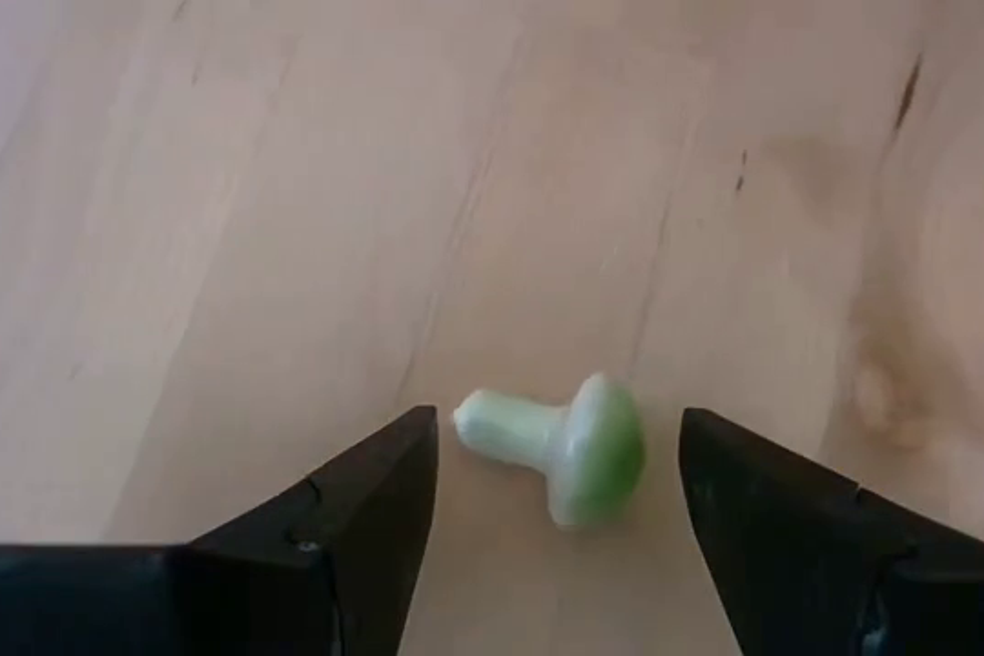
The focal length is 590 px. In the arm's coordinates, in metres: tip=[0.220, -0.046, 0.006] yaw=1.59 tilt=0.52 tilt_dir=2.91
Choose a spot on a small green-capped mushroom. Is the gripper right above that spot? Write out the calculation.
Small green-capped mushroom: at (578, 440)
Spot straight below the gripper: (542, 437)
Offset right in the picture ≈ 0.005 m
Offset up in the picture ≈ -0.001 m
Picture right, in the arm's axes = (cos(yaw), sin(yaw)) = (cos(1.59), sin(1.59)) = (-0.019, 1.000)
Picture up, in the arm's axes = (-sin(yaw), cos(yaw)) = (-1.000, -0.019)
Move = offset right × picture right + offset up × picture up = 0.005 × (-0.019, 1.000) + (-0.001) × (-1.000, -0.019) = (0.001, 0.005) m
New position = tip + move = (0.220, -0.046) + (0.001, 0.005) = (0.221, -0.041) m
Length of the move = √(0.001² + 0.005²) = 0.005 m
Lined up (within 0.02 m)? 0.005 < 0.02, so yes
